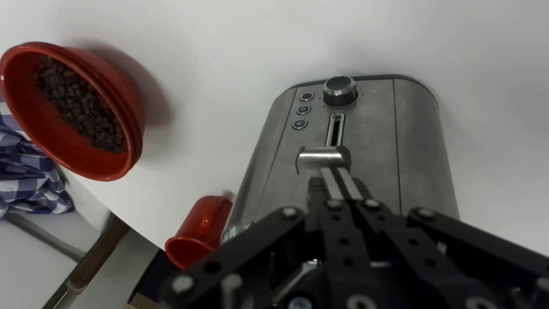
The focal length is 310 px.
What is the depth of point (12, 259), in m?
0.957
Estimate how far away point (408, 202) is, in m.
0.176
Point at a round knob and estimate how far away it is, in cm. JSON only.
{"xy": [340, 87], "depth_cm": 24.8}
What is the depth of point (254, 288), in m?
0.101
